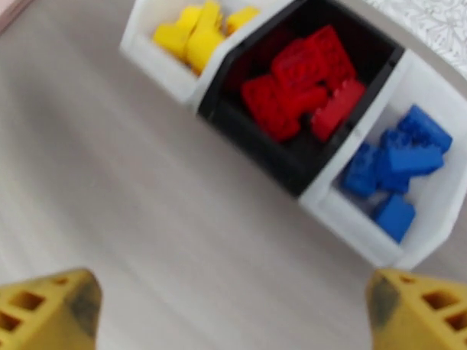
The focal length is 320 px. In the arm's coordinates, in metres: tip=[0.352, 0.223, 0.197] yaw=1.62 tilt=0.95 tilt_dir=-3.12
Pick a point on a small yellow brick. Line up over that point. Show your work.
Small yellow brick: at (170, 37)
Going straight down, the gripper lands at: (232, 287)
Error right in the picture: about -0.067 m
Error up in the picture: about 0.245 m
Picture right, in the arm's axes = (cos(yaw), sin(yaw)) = (cos(1.62), sin(1.62)) = (-0.049, 0.999)
Picture up, in the arm's axes = (-sin(yaw), cos(yaw)) = (-0.999, -0.049)
Move = error right * picture right + error up * picture up = -0.067 * (-0.049, 0.999) + 0.245 * (-0.999, -0.049) = (-0.241, -0.079) m
Goal = tip + move = (0.352, 0.223) + (-0.241, -0.079) = (0.111, 0.144) m
Distance to move = sqrt((-0.241)^2 + (-0.079)^2) = 0.254 m
Lined up before moving (within 0.02 m)? 0.254 >= 0.02, so no
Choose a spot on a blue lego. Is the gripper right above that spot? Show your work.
Blue lego: at (416, 124)
Going straight down, the gripper lands at: (232, 287)
Error right in the picture: about 0.194 m
Error up in the picture: about 0.147 m
Picture right, in the arm's axes = (cos(yaw), sin(yaw)) = (cos(1.62), sin(1.62)) = (-0.049, 0.999)
Picture up, in the arm's axes = (-sin(yaw), cos(yaw)) = (-0.999, -0.049)
Move = error right * picture right + error up * picture up = 0.194 * (-0.049, 0.999) + 0.147 * (-0.999, -0.049) = (-0.156, 0.187) m
Goal = tip + move = (0.352, 0.223) + (-0.156, 0.187) = (0.196, 0.410) m
Distance to move = sqrt((-0.156)^2 + 0.187^2) = 0.244 m
Lined up (within 0.02 m)? 0.244 >= 0.02, so no
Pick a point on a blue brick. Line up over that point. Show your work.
Blue brick: at (359, 180)
Going straight down, the gripper lands at: (232, 287)
Error right in the picture: about 0.118 m
Error up in the picture: about 0.090 m
Picture right, in the arm's axes = (cos(yaw), sin(yaw)) = (cos(1.62), sin(1.62)) = (-0.049, 0.999)
Picture up, in the arm's axes = (-sin(yaw), cos(yaw)) = (-0.999, -0.049)
Move = error right * picture right + error up * picture up = 0.118 * (-0.049, 0.999) + 0.090 * (-0.999, -0.049) = (-0.096, 0.113) m
Goal = tip + move = (0.352, 0.223) + (-0.096, 0.113) = (0.256, 0.336) m
Distance to move = sqrt((-0.096)^2 + 0.113^2) = 0.148 m
Lined up before moving (within 0.02 m)? 0.148 >= 0.02, so no
